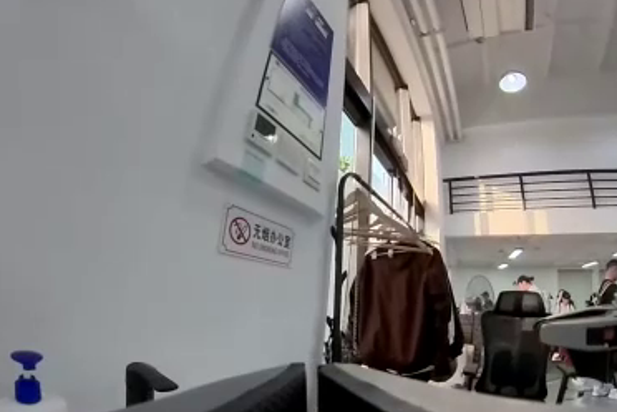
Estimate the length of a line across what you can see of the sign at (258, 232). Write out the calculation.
True size ≈ 11.1 cm
Endpoints: (253, 259), (262, 217)
Size in pixels = √((262 - 253)² + (259 - 217)²) = 43 px
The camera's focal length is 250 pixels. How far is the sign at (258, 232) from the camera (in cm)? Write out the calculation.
Distance = focal length · true size / size in pixels = 250 · 11.1 / 43 = 64.5 cm
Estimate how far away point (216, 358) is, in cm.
49.8
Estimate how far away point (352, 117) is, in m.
1.951
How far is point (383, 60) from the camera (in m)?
3.266
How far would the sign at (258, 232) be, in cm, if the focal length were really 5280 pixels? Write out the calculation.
Distance = focal length · true size / size in pixels = 5280 · 11.1 / 43 = 1363.0 cm
